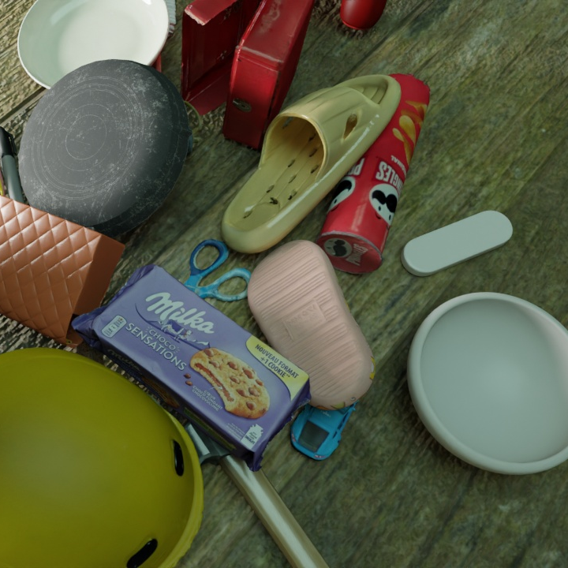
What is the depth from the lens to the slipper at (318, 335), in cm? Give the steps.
Edge pixels: (272, 252), (353, 403)
Actual span across the view ≈ 17.0 cm
Span in the image = √((353 − 272)² + (403 − 252)²) = 171 px
Focal length ≈ 720 px
Depth = focal length × actual span / span in the image = 720 × 17.0 / 171 = 71.6 cm
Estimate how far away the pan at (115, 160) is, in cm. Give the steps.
Edge pixels: (107, 59), (109, 237)
Actual span across the view ≈ 18.1 cm
Span in the image = √((109 − 107)² + (237 − 59)²) = 178 px
Depth = focal length × actual span / span in the image = 720 × 18.1 / 178 = 73.2 cm
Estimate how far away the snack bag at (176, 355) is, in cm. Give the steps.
Edge pixels: (112, 297), (284, 426)
Actual span across the view ≈ 19.2 cm
Span in the image = √((284 − 112)² + (426 − 297)²) = 215 px
Depth = focal length × actual span / span in the image = 720 × 19.2 / 215 = 64.3 cm
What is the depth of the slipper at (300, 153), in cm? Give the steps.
Edge pixels: (390, 75), (230, 247)
Actual span across the view ≈ 25.1 cm
Span in the image = √((390 − 230)² + (247 − 75)²) = 235 px
Depth = focal length × actual span / span in the image = 720 × 25.1 / 235 = 76.9 cm
